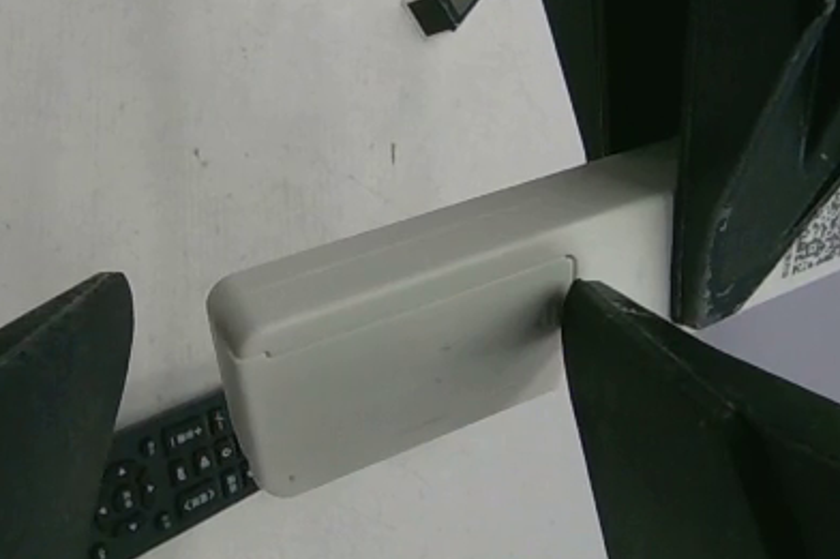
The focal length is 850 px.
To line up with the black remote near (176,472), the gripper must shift left.
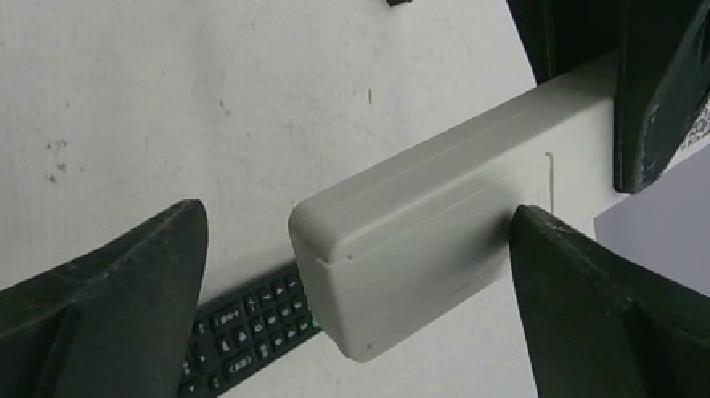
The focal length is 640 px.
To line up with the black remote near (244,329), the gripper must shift left.
